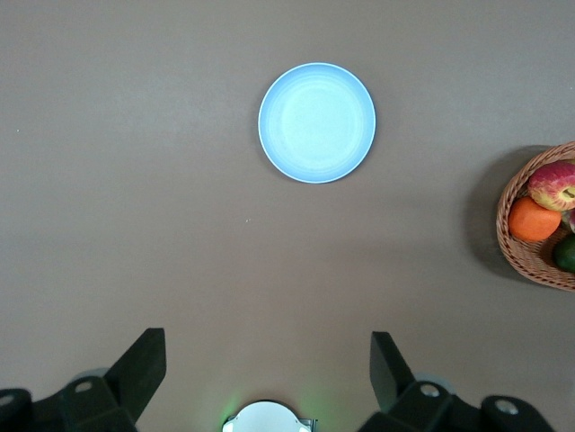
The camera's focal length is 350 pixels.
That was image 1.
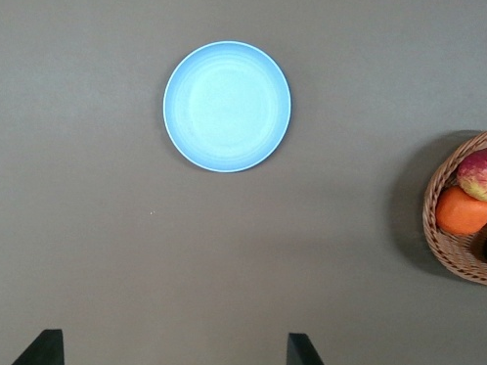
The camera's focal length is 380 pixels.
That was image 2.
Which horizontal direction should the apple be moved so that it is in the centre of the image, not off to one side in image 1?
Left
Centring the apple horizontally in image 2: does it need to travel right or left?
Left
